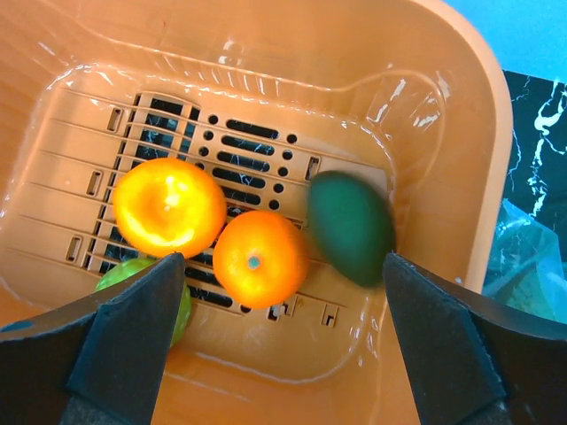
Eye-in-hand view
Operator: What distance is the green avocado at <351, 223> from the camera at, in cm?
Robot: 25.9 cm
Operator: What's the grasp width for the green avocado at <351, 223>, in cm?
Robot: 7.3 cm
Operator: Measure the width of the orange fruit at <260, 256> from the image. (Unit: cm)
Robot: 7.0 cm
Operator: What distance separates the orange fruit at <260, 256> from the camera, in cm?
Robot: 25.0 cm
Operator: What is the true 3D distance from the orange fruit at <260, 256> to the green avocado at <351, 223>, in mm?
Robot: 71 mm
